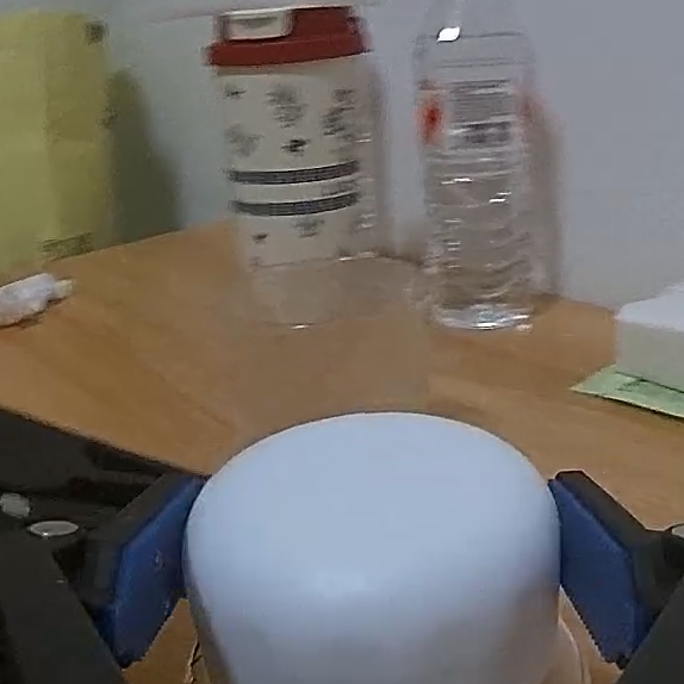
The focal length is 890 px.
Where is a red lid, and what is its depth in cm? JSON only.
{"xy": [321, 31], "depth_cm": 42.8}
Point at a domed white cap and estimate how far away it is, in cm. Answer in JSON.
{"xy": [373, 569], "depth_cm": 11.1}
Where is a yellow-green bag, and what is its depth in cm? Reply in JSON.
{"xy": [10, 85], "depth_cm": 69.4}
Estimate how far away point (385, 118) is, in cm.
61.3
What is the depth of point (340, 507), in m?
0.122
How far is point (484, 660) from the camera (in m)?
0.113
